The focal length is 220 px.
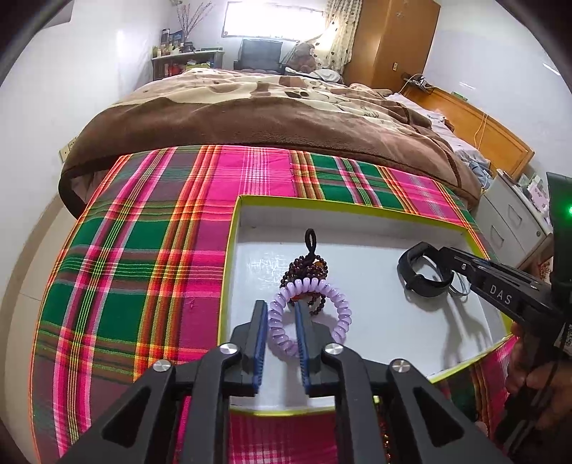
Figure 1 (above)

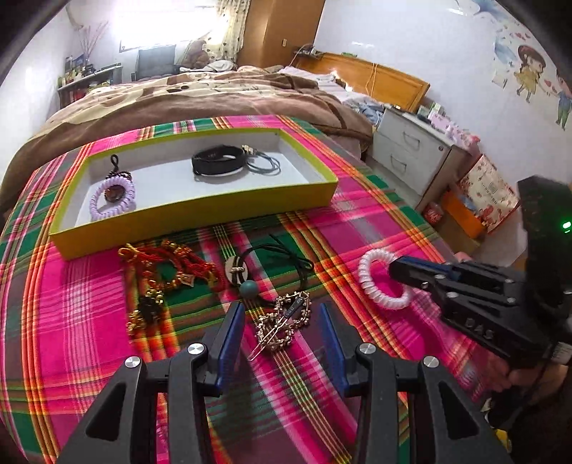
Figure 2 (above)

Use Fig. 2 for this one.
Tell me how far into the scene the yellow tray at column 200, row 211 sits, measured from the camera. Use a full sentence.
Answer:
The camera depth at the yellow tray at column 200, row 211 is 16.4 cm.
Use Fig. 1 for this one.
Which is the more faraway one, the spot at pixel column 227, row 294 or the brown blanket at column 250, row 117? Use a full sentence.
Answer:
Of the spot at pixel column 227, row 294 and the brown blanket at column 250, row 117, the one farther from the camera is the brown blanket at column 250, row 117.
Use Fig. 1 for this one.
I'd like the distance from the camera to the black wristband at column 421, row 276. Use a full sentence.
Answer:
Looking through the camera, the black wristband at column 421, row 276 is about 15.9 cm away.
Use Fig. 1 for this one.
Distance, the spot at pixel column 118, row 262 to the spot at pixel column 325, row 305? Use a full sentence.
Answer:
As the crow flies, the spot at pixel column 118, row 262 to the spot at pixel column 325, row 305 is 17.1 cm.
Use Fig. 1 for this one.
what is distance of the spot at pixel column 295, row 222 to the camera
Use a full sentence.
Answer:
The image puts the spot at pixel column 295, row 222 at a depth of 19.0 cm.
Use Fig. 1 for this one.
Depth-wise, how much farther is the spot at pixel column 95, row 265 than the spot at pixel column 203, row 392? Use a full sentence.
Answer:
How much farther the spot at pixel column 95, row 265 is than the spot at pixel column 203, row 392 from the camera: 8.4 cm.
